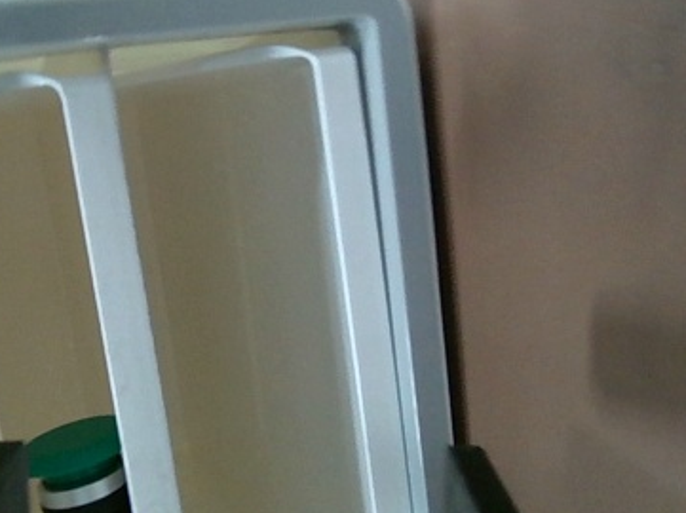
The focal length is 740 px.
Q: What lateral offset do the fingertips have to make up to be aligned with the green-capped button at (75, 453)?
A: 1.9 inches left.
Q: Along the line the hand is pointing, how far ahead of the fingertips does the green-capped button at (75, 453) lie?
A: Around 1.6 inches.
